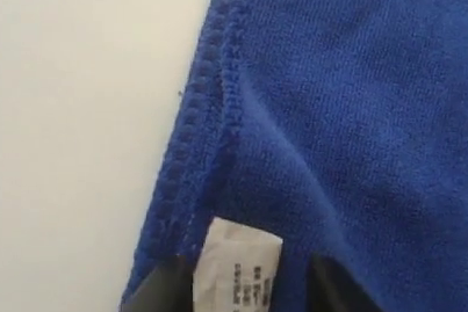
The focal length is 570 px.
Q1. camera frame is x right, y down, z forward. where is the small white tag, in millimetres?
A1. (0, 25, 127)

